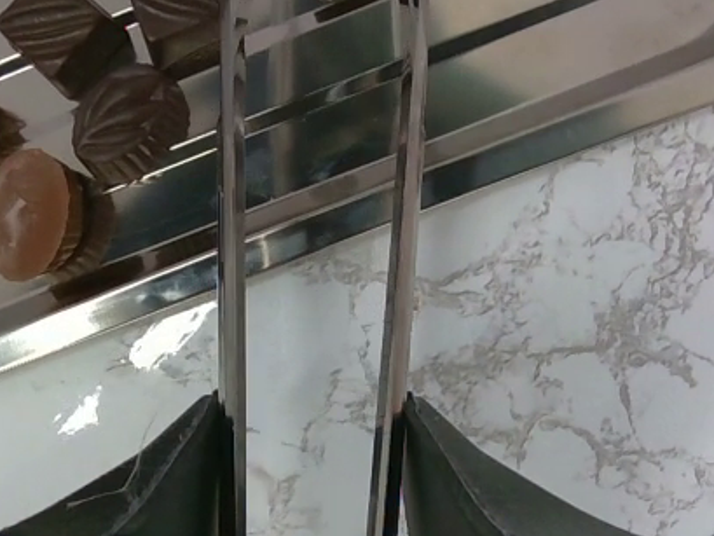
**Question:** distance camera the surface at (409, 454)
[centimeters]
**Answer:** around 12.9 centimeters

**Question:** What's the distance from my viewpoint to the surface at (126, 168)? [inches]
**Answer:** around 7.7 inches

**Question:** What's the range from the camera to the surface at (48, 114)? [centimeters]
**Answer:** around 20.3 centimeters

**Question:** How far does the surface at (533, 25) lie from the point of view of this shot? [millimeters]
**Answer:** around 205 millimeters

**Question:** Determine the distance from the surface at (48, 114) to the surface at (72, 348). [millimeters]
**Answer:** around 71 millimeters

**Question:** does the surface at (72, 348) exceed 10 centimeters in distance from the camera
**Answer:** yes

